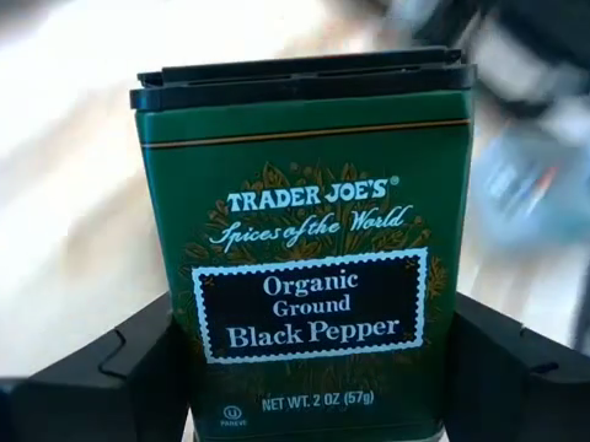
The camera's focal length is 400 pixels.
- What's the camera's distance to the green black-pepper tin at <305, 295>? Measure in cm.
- 7.3 centimeters
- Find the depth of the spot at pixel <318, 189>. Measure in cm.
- 6.7 centimeters
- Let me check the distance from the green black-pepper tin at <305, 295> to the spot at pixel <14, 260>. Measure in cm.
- 31.8 centimeters
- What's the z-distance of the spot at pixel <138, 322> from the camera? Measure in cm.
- 7.6 centimeters
